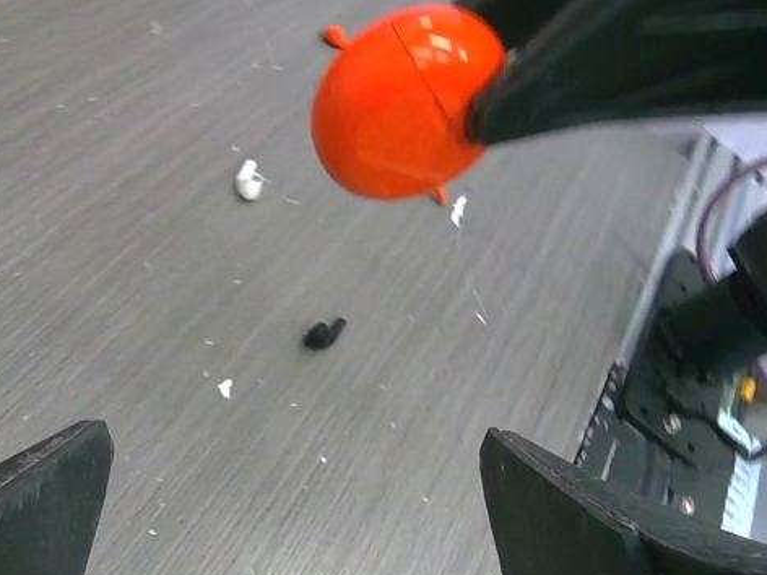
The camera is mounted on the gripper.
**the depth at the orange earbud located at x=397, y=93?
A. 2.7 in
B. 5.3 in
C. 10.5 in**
B

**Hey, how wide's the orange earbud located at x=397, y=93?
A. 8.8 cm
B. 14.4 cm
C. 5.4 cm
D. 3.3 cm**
D

